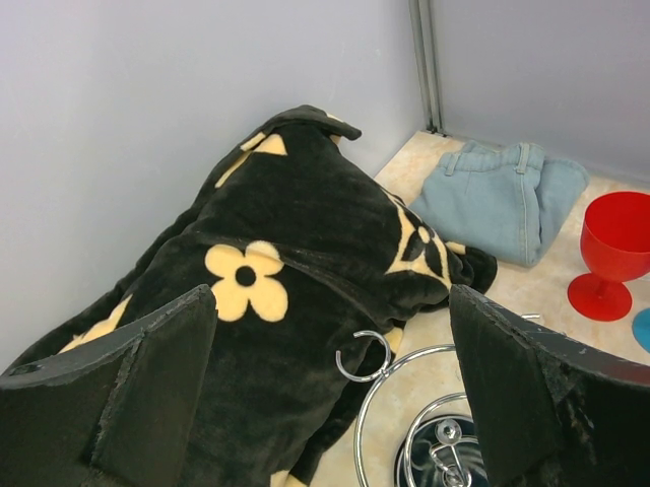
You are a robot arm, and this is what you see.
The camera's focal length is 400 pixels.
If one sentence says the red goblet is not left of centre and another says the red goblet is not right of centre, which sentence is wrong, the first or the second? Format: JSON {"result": "the second"}
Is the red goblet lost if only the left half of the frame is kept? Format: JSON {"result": "yes"}
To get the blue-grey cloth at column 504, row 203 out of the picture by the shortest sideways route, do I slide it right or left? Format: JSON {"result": "right"}
